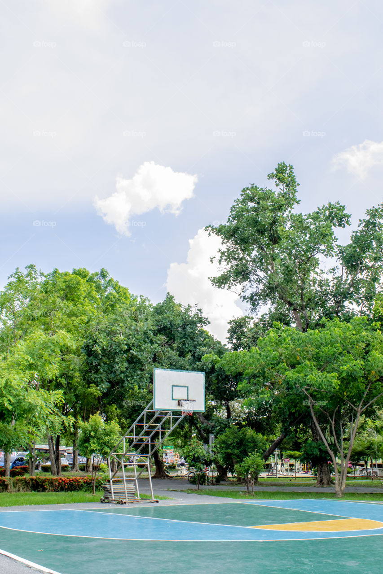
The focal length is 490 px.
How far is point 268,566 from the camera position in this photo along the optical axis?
7547mm

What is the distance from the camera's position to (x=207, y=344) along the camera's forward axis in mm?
28531

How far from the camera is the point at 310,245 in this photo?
25.4 metres

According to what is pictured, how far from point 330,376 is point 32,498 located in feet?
40.1

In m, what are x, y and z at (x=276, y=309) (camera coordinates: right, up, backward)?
(4.91, -1.29, -28.36)

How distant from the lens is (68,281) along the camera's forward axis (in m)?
29.3

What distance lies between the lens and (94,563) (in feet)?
25.4

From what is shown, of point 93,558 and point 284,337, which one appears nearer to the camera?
point 93,558

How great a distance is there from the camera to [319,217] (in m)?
25.9

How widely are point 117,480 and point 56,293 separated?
1365cm

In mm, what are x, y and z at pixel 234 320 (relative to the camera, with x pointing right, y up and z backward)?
(2595, -2041, -29484)

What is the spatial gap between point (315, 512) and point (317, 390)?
19.7ft

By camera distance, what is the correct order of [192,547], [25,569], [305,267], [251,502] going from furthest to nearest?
[305,267], [251,502], [192,547], [25,569]

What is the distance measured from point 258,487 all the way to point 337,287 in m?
11.4

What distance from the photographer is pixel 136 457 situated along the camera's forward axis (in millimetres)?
20938

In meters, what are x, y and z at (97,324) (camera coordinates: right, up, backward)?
(-4.82, -1.94, -25.06)

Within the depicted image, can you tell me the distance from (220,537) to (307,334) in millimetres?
11269

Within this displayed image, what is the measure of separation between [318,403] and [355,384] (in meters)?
1.80

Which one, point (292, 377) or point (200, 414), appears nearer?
point (292, 377)

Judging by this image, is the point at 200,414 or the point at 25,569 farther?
the point at 200,414

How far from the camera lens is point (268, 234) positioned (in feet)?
91.2

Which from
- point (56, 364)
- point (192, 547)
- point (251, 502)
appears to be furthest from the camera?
point (56, 364)

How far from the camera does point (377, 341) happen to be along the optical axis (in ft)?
64.9
